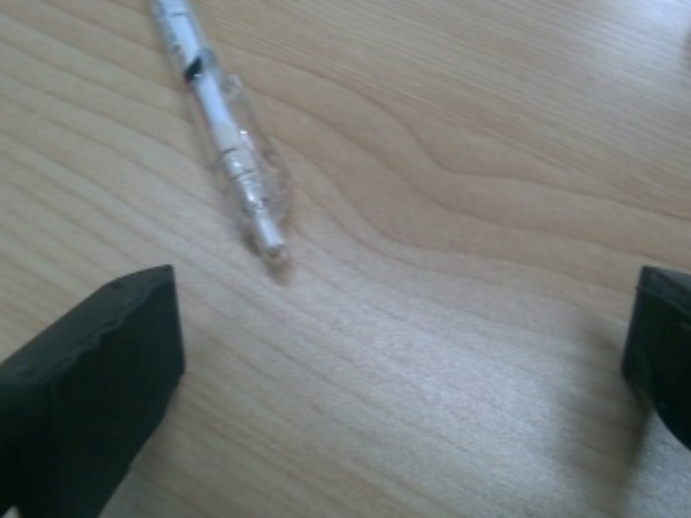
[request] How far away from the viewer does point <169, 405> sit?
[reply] 9.7 cm
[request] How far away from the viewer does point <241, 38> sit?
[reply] 14.5 cm
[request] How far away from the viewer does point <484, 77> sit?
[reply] 13.5 cm
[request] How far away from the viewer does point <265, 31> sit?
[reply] 14.6 cm
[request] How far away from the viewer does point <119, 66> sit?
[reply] 14.0 cm
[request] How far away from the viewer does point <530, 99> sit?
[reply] 13.0 cm
